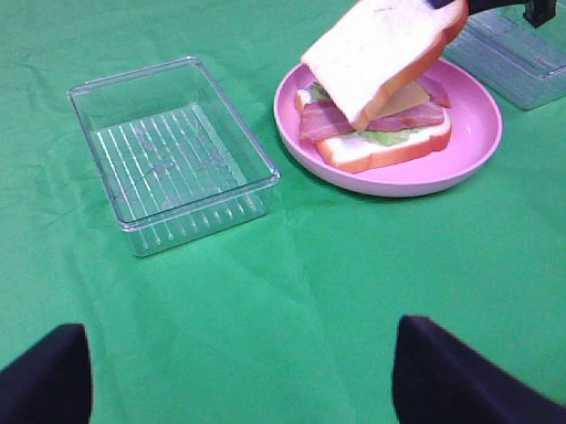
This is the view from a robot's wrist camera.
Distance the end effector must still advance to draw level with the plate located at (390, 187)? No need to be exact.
about 33 centimeters
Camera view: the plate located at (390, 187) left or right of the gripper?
right
